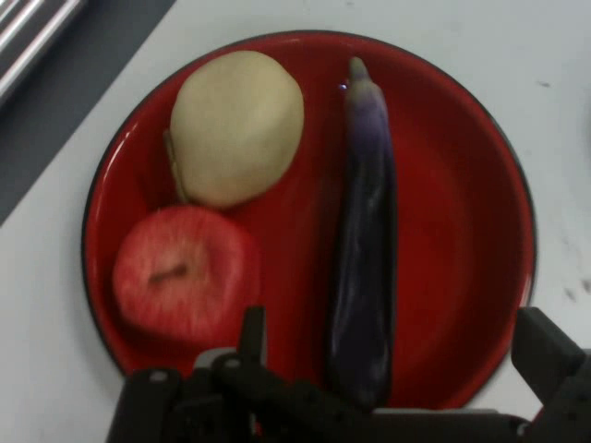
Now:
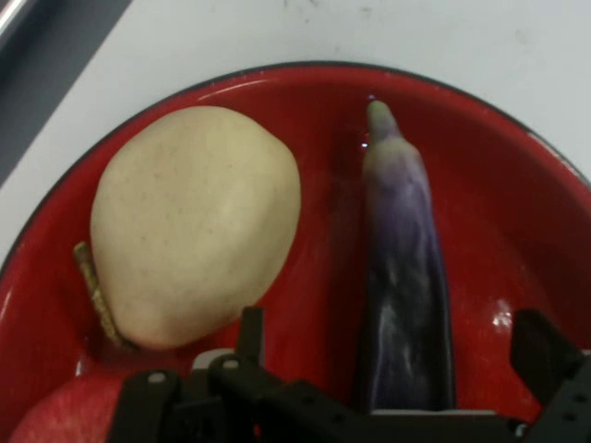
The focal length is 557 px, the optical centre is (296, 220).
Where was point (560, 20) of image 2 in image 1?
[482, 15]
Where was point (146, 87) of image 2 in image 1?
[194, 49]
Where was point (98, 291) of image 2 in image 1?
[175, 163]
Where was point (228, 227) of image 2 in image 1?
[260, 123]
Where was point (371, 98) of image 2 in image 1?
[351, 55]
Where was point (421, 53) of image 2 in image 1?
[387, 34]
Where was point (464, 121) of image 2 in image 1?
[411, 72]
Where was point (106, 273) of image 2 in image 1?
[181, 151]
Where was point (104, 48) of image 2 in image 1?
[164, 21]
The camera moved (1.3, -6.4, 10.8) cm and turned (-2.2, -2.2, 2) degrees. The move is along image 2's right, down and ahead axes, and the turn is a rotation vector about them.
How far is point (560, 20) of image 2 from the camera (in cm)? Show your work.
Match in image 1: (482, 15)
Lens distortion: small
Without the rotation = (482, 15) rotated by (2.2, 2.2, -2) degrees = (501, -20)
Parallax in x = 501 − 560 = -59 px
Pixels from centre = 501 − 296 = 205 px
Depth = (focal length × move right − pixels from centre × move ahead) / parallax = (557 × 1.3 − 205 × 10.8) / (-59) = (724.1 − 2214) / (-59) = -1489.9 / (-59) = 25.3 cm
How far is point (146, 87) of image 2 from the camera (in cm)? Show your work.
Match in image 1: (194, 49)
Lens distortion: small
Without the rotation = (194, 49) rotated by (2.2, 2.2, -2) degrees = (209, 30)
Parallax in x = 209 − 146 = 63 px
Pixels from centre = 209 − 296 = -87 px
Depth = (focal length × move right − pixels from centre × move ahead) / parallax = (557 × 1.3 − (-87) × 10.8) / 63 = (724.1 − (-939.6)) / 63 = 1663.7 / 63 = 26.4 cm
